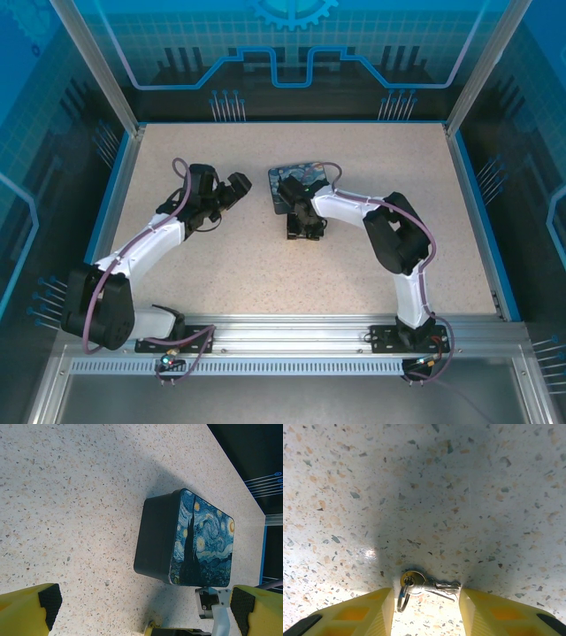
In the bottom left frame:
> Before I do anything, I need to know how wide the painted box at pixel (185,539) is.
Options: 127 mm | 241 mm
127 mm
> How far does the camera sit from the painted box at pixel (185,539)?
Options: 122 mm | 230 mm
230 mm
